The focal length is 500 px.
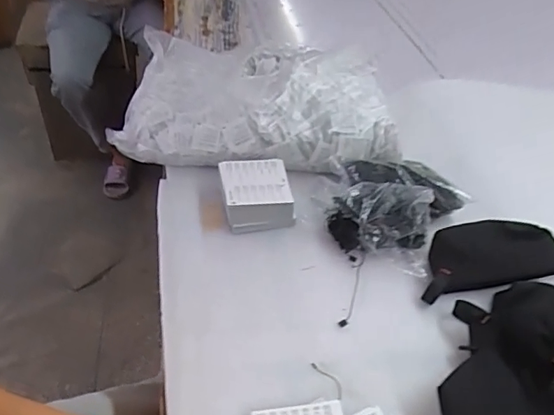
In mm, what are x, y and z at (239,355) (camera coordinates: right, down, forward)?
(-43, 170, 574)

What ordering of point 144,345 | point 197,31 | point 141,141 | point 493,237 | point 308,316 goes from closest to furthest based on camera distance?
point 308,316
point 493,237
point 141,141
point 197,31
point 144,345

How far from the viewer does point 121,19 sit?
1694mm

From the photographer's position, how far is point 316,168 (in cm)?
76.7

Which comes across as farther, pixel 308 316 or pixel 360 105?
pixel 360 105

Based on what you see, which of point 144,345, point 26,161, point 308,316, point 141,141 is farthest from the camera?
point 26,161

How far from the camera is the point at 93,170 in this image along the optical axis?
1.909m

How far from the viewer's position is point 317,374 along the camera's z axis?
54.0 centimetres

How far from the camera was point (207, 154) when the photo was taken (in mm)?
740

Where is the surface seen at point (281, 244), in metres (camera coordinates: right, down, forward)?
(0.006, 0.051, 0.681)

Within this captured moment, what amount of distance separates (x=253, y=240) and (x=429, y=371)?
276 mm

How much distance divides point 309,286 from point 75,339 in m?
1.128

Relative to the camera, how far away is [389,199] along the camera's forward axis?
64.9 centimetres

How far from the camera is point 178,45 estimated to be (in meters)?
0.875

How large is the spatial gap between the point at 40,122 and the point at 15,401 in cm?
185.0

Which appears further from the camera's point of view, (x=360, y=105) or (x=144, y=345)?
(x=144, y=345)

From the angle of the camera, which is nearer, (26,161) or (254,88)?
(254,88)

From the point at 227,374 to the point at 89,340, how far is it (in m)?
1.081

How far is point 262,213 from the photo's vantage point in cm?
67.5

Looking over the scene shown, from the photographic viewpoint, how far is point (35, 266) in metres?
1.648

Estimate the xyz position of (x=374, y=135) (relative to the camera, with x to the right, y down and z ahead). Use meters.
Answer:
(0.153, -0.112, 0.780)

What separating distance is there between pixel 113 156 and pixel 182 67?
1.171 meters

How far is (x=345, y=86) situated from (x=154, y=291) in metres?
1.006
